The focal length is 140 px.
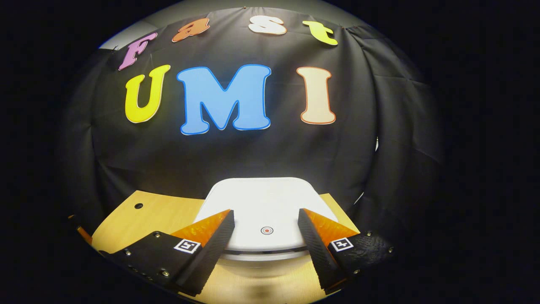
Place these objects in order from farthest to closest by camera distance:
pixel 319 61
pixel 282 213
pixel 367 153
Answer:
pixel 367 153 → pixel 319 61 → pixel 282 213

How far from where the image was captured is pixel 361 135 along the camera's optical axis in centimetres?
52.0

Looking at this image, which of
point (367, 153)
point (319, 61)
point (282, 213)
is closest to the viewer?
point (282, 213)

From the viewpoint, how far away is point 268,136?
493 millimetres

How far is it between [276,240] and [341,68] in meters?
0.712

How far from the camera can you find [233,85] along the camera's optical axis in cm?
40.2

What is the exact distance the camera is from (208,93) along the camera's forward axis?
39.7 cm

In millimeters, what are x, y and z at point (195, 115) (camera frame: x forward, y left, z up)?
(418, 260, 164)

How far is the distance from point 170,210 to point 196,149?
347 mm

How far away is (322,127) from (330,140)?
78 millimetres

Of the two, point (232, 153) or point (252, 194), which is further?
point (232, 153)

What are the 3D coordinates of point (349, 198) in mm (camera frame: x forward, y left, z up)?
(636, -485, -282)

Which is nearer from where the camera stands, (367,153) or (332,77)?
(332,77)

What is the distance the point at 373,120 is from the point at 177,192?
1.049 m

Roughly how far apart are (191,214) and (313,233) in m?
0.536

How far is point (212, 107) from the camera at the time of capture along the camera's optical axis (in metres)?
0.419

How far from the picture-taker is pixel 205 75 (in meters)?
0.368

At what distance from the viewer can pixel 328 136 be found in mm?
521

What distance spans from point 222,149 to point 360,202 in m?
0.810

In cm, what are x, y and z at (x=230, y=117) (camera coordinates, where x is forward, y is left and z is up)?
(44.5, 12.8, 15.4)

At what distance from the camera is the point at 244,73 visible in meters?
0.391

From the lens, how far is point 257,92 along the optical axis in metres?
0.425

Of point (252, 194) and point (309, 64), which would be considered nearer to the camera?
point (252, 194)
